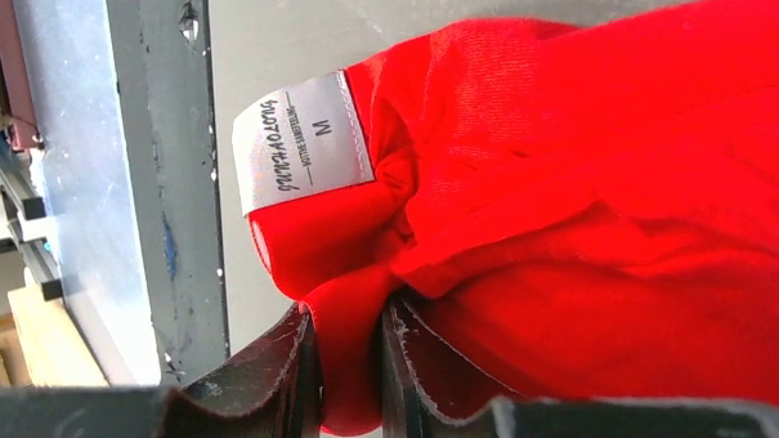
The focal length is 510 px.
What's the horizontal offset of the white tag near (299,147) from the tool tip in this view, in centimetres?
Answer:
1.4 centimetres to the left
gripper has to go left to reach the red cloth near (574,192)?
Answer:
No
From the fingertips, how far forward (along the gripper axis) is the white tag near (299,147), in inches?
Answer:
0.8 inches
